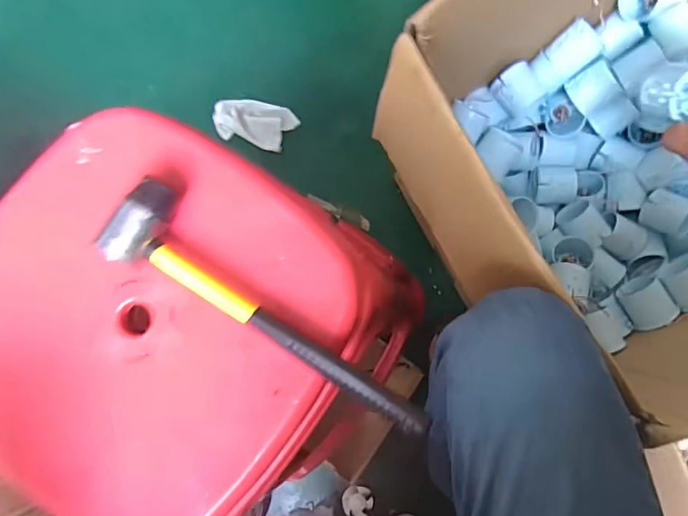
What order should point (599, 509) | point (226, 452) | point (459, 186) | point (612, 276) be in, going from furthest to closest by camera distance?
1. point (612, 276)
2. point (459, 186)
3. point (226, 452)
4. point (599, 509)

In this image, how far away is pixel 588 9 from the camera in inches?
23.47

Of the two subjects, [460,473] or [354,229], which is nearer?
[460,473]

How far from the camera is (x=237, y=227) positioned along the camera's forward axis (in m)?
0.352

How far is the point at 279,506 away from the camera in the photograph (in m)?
0.746

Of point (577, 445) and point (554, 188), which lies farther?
point (554, 188)

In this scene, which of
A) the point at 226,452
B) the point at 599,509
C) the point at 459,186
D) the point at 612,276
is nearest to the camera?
the point at 599,509

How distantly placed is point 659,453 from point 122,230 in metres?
0.582

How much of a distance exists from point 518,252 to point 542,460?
15.0 centimetres

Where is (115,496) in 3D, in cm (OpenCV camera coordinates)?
(-15.3, 15.9, 32.9)

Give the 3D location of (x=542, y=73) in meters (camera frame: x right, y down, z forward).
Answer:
(0.259, -0.240, 0.637)

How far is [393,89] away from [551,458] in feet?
1.069

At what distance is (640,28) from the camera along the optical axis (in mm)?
613

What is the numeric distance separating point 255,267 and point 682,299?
21.39 inches

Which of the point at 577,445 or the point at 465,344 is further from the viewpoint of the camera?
the point at 465,344

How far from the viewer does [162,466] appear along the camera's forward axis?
0.332m

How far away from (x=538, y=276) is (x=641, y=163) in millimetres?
409

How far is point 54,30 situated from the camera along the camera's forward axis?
2.862ft

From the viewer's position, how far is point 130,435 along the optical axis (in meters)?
0.335

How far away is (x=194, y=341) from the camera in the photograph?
1.139 feet

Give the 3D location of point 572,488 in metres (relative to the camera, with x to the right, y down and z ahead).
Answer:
(0.135, 0.136, 0.286)

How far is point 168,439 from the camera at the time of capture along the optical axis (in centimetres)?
33.5

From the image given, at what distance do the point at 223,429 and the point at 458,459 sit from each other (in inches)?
6.54
